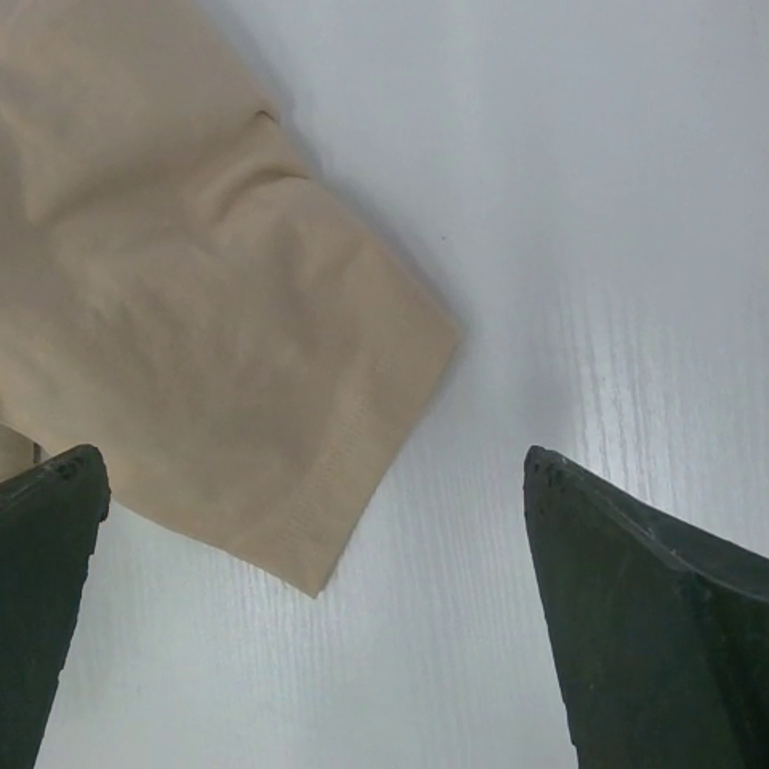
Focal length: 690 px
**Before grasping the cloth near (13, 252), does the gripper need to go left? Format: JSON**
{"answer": true}

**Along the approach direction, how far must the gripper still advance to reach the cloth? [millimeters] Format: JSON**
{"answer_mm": 80}

